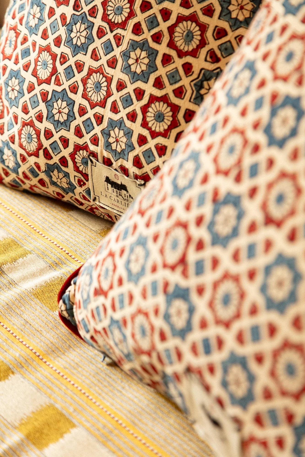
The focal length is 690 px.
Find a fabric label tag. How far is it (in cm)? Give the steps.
Position in the image: (112, 187)
Edge pixels: (88, 167), (131, 203)
Size in the image = √((131 - 88)² + (203 - 167)²) = 56 px
Actual size ≈ 5.5 cm
Distance from the camera = focal length · actual size / size in the image = 690 · 5.5 / 56 = 67.8 cm
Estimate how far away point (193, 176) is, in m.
0.500
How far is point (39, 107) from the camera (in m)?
0.708
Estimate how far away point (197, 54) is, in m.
0.616
